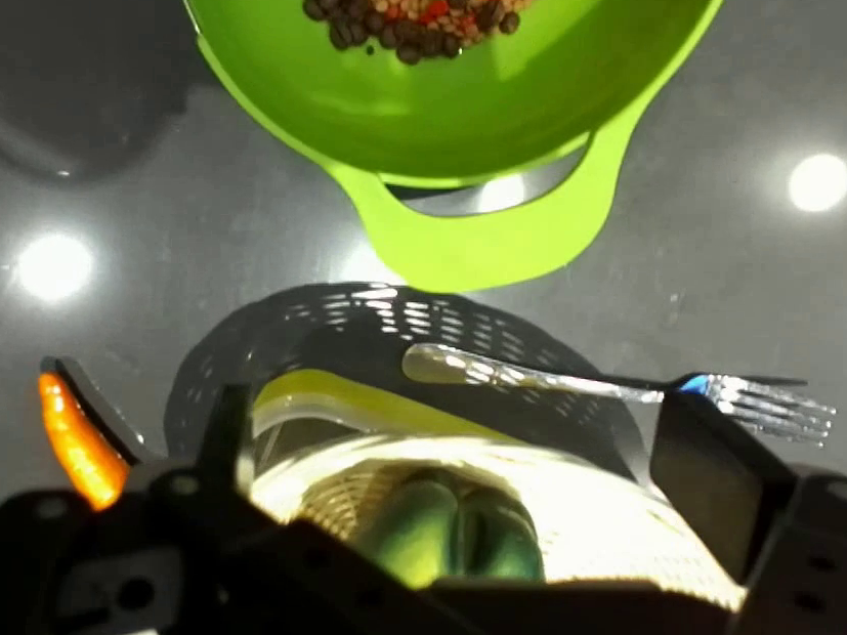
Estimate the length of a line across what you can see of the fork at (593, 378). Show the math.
Actual span ≈ 21.9 cm
Edges: (407, 349), (833, 417)
Apparent span = sqrt((833 - 407)^2 + (417 - 349)^2) = 431 px
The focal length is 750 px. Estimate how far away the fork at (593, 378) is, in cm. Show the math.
Distance from the camera = focal length * actual span / apparent span = 750 * 21.9 / 431 = 38.1 cm
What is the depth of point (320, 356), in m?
0.368
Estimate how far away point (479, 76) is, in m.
0.309
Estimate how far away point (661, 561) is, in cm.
29.6
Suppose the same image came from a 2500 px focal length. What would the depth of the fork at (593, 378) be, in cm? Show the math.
Distance from the camera = focal length * actual span / apparent span = 2500 * 21.9 / 431 = 127.0 cm
